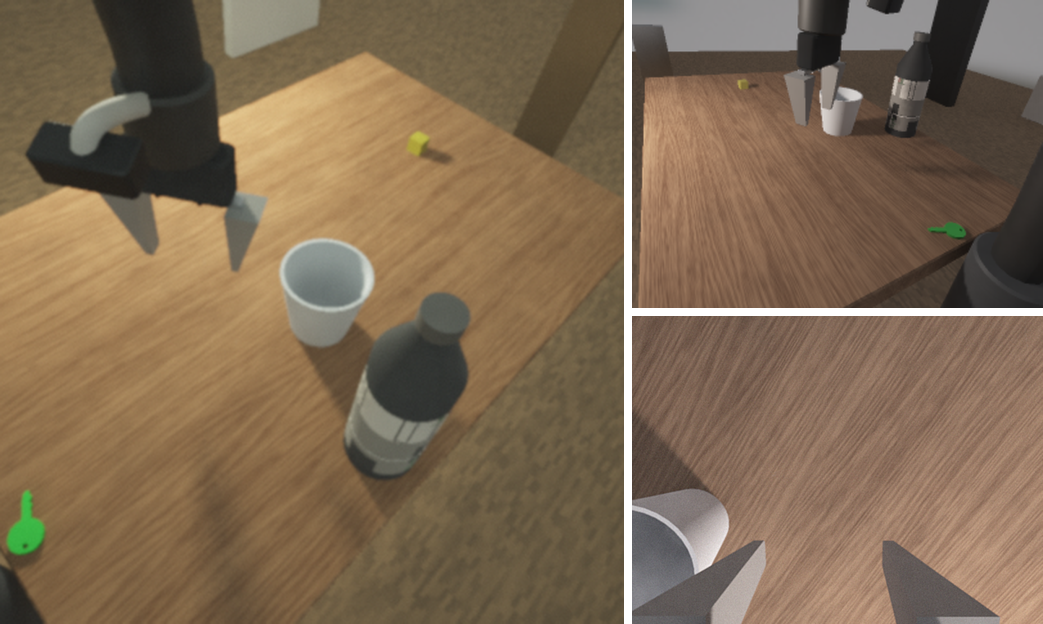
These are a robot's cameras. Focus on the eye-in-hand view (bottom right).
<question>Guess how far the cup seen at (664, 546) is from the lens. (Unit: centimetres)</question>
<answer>Roughly 23.9 centimetres.</answer>
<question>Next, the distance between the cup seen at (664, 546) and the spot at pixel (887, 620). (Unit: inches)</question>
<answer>Roughly 8.6 inches.</answer>
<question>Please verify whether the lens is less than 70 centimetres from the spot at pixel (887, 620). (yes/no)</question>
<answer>Yes.</answer>
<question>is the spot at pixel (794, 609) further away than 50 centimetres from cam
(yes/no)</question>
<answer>No.</answer>
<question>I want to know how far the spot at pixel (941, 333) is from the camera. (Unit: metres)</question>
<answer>Roughly 0.213 metres.</answer>
